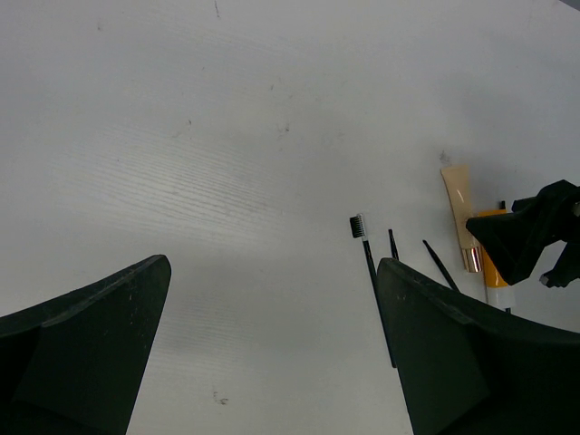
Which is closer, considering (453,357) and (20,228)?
(453,357)

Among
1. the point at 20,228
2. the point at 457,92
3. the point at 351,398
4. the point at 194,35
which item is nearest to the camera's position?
the point at 20,228

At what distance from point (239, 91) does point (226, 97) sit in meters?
0.015

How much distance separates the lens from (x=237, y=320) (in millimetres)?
340

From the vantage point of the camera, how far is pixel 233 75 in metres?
0.341

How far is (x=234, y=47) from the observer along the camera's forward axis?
1.122 ft

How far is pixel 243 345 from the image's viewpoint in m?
0.341

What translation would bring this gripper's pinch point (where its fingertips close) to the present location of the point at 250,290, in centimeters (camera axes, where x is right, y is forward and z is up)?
(-3.0, 19.4, -4.8)

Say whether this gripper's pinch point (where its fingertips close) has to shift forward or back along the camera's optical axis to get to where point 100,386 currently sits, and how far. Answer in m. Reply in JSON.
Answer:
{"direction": "back", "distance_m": 0.053}

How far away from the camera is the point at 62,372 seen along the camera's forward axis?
0.080 metres

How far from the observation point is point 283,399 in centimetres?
35.2

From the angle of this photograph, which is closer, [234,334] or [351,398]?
[234,334]

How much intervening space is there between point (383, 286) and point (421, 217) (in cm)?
28.2

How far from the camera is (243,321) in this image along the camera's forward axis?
34.2 centimetres

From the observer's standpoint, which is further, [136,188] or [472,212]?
[472,212]

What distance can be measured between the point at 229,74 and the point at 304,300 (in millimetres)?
234

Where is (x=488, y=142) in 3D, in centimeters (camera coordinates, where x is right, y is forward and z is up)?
(24.6, 42.7, 9.8)

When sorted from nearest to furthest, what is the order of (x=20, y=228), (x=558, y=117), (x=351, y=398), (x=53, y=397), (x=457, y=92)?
(x=53, y=397), (x=20, y=228), (x=351, y=398), (x=457, y=92), (x=558, y=117)

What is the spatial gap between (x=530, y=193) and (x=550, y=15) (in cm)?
23.6

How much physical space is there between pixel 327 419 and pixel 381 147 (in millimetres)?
293

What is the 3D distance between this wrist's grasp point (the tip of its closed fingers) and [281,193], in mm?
209

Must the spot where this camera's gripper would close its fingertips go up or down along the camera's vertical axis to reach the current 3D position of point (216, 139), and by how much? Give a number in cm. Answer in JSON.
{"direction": "up", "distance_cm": 9.7}

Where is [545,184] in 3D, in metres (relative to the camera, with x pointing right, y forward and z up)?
(0.333, 0.452, 0.050)

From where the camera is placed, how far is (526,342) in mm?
59

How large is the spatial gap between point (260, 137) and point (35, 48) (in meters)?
0.203

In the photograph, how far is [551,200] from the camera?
0.830 ft

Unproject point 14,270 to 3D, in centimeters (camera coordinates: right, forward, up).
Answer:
(-22.5, 28.9, -3.9)
